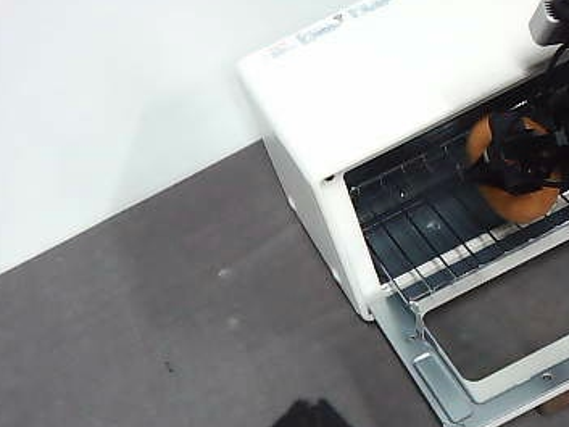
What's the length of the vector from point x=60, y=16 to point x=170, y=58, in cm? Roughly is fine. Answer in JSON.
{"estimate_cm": 12}
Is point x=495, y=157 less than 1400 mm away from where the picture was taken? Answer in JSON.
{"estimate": true}
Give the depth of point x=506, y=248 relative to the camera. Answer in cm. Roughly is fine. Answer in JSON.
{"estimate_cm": 64}
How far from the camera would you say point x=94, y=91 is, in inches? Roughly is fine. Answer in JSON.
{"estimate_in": 33}
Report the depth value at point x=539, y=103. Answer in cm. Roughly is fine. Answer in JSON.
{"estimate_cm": 52}
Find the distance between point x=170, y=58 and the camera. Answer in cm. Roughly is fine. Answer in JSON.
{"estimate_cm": 85}
